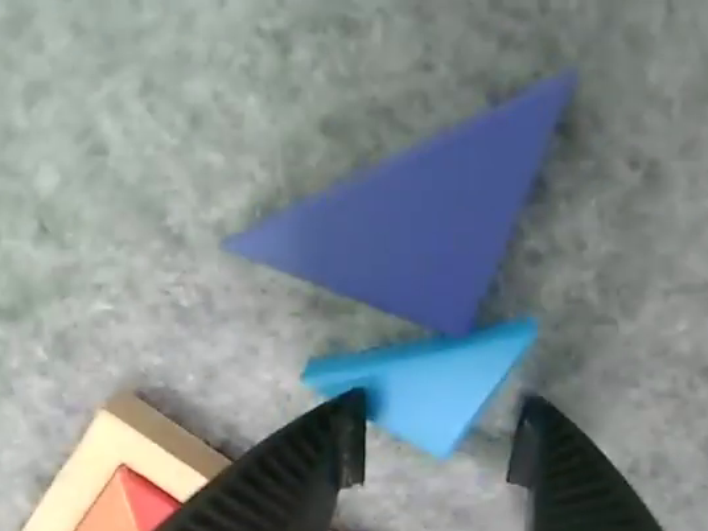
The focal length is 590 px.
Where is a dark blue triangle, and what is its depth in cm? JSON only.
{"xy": [423, 218], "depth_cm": 10.9}
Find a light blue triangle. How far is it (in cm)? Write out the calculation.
Location: (429, 377)
Endpoints: (417, 341), (439, 456)
Size in the image = √((439 - 417)² + (456 - 341)²) = 117 px
Physical size ≈ 2.5 cm
Distance from the camera = focal length · physical size / size in the image = 590 · 2.5 / 117 = 12.6 cm
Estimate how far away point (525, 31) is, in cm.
9.9
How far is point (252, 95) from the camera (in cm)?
10.6
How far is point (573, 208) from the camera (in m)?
0.108
